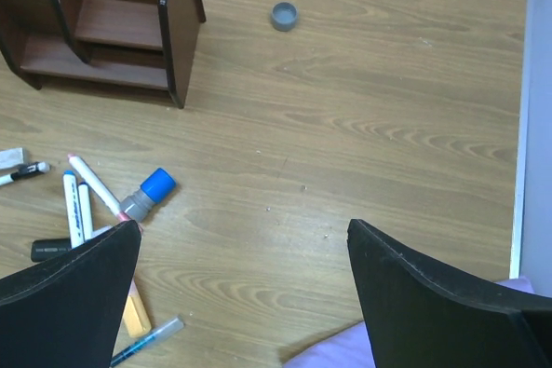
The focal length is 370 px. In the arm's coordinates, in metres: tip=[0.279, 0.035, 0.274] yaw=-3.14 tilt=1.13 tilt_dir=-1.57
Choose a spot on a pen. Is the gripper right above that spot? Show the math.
Pen: at (174, 324)
Going straight down, the gripper lands at: (250, 257)
Gap right in the picture ≈ -0.080 m
Gap up in the picture ≈ -0.068 m
Picture right, in the arm's axes = (cos(yaw), sin(yaw)) = (cos(-3.14), sin(-3.14)) = (-1.000, -0.002)
Picture up, in the arm's axes = (-sin(yaw), cos(yaw)) = (0.002, -1.000)
Move = gap right × picture right + gap up × picture up = -0.080 × (-1.000, -0.002) + (-0.068) × (0.002, -1.000) = (0.080, 0.068) m
New position = tip + move = (0.279, 0.035) + (0.080, 0.068) = (0.359, 0.103) m
Distance to move = √(0.080² + 0.068²) = 0.105 m
Lined up (within 0.02 m)? 0.105 ≥ 0.02, so no
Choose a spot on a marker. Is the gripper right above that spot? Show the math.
Marker: at (35, 169)
Going straight down, the gripper lands at: (250, 257)
Gap right in the picture ≈ -0.242 m
Gap up in the picture ≈ 0.099 m
Picture right, in the arm's axes = (cos(yaw), sin(yaw)) = (cos(-3.14), sin(-3.14)) = (-1.000, -0.002)
Picture up, in the arm's axes = (-sin(yaw), cos(yaw)) = (0.002, -1.000)
Move = gap right × picture right + gap up × picture up = -0.242 × (-1.000, -0.002) + 0.099 × (0.002, -1.000) = (0.242, -0.099) m
New position = tip + move = (0.279, 0.035) + (0.242, -0.099) = (0.521, -0.064) m
Distance to move = √(0.242² + (-0.099)²) = 0.261 m
Lined up (within 0.02 m)? 0.261 ≥ 0.02, so no
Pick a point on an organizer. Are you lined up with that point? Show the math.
Organizer: at (106, 19)
Going straight down, the gripper lands at: (250, 257)
Gap right in the picture ≈ -0.144 m
Gap up in the picture ≈ 0.234 m
Picture right, in the arm's axes = (cos(yaw), sin(yaw)) = (cos(-3.14), sin(-3.14)) = (-1.000, -0.002)
Picture up, in the arm's axes = (-sin(yaw), cos(yaw)) = (0.002, -1.000)
Move = gap right × picture right + gap up × picture up = -0.144 × (-1.000, -0.002) + 0.234 × (0.002, -1.000) = (0.144, -0.234) m
New position = tip + move = (0.279, 0.035) + (0.144, -0.234) = (0.423, -0.199) m
Distance to move = √(0.144² + (-0.234)²) = 0.275 m
Lined up (within 0.02 m)? 0.275 ≥ 0.02, so no
